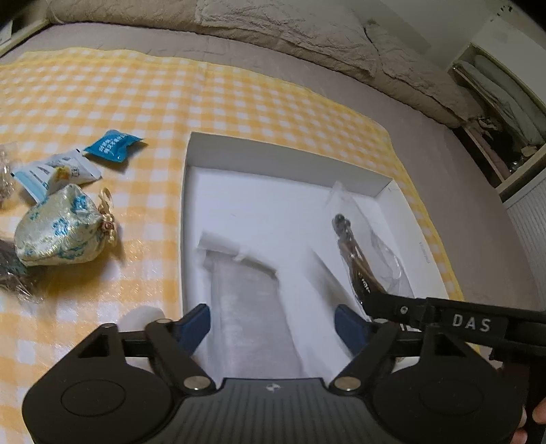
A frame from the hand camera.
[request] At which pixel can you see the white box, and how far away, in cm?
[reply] [273, 150], 28.8 centimeters
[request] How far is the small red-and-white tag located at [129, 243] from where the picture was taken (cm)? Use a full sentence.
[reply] I can't answer that: there isn't a small red-and-white tag in the photo.
